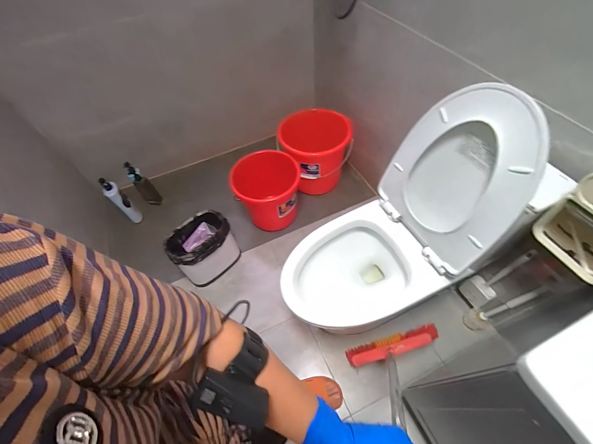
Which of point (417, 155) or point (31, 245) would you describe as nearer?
point (31, 245)

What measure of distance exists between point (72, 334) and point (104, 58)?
1.088 m

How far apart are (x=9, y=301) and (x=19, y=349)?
0.026m

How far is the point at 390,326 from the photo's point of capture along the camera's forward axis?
1125mm

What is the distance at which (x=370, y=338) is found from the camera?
1.108 m

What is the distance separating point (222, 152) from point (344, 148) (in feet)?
2.668

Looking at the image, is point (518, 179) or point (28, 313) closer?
point (28, 313)

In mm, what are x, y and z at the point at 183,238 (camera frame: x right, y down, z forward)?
(-495, 71, 1220)

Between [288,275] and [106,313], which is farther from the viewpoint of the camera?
[288,275]

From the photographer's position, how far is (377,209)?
0.996 meters

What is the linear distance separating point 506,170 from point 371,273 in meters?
0.604

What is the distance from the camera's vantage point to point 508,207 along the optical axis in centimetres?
61.8

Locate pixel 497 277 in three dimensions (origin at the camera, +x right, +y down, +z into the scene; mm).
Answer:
(690, 190, 954)

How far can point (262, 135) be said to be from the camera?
1.886 meters

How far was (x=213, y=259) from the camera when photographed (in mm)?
1308

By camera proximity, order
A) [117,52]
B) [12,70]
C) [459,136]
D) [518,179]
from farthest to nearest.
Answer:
1. [12,70]
2. [117,52]
3. [459,136]
4. [518,179]

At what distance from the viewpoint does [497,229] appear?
645mm

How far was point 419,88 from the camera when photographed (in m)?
1.128

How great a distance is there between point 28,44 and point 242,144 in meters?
1.024

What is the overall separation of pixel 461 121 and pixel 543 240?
0.349 meters

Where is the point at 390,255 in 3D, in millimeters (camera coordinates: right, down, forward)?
(359, 130, 1064)

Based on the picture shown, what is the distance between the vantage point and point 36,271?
0.541 ft

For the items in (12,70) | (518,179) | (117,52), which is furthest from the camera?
(12,70)
